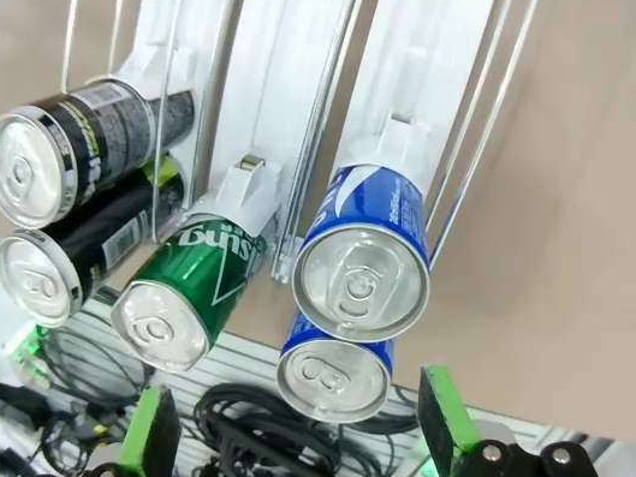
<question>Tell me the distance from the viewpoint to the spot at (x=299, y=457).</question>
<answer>It's 0.616 m away.</answer>
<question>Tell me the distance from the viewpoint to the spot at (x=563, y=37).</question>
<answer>It's 0.221 m away.</answer>
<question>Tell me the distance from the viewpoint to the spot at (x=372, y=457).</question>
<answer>It's 0.620 m away.</answer>
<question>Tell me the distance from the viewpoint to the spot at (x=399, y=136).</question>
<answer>It's 0.223 m away.</answer>
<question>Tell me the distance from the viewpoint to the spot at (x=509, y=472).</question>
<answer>It's 0.082 m away.</answer>
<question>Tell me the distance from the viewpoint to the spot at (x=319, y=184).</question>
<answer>It's 0.289 m away.</answer>
